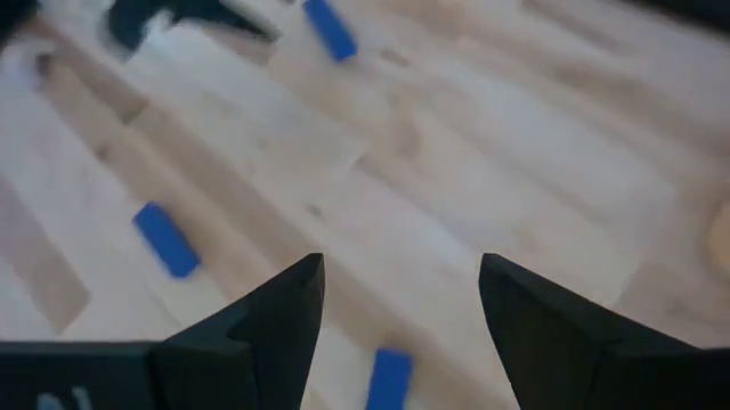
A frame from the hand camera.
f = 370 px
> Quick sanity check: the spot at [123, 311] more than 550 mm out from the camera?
No
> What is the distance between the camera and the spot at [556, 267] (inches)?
10.2 in
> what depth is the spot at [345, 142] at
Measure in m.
0.327 m
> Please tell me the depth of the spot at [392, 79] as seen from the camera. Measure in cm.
33.4 cm
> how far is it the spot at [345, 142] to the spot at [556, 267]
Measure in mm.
194 mm
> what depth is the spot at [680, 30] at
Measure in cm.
28.7 cm
